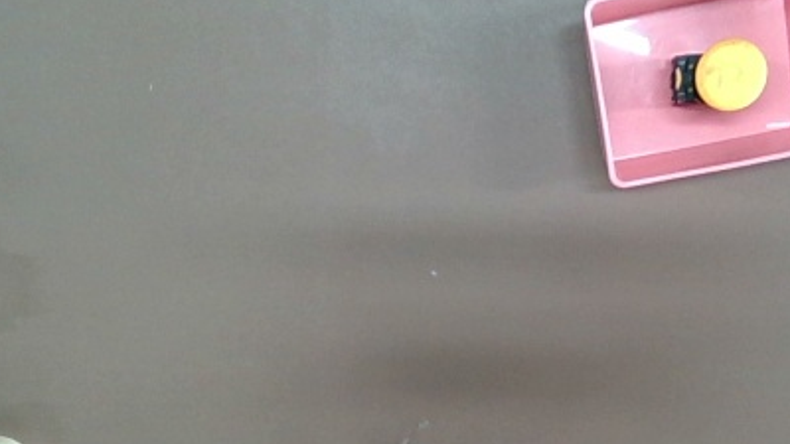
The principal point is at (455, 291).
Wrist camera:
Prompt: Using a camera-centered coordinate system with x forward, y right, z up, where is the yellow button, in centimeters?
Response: (42.1, 15.4, 12.5)

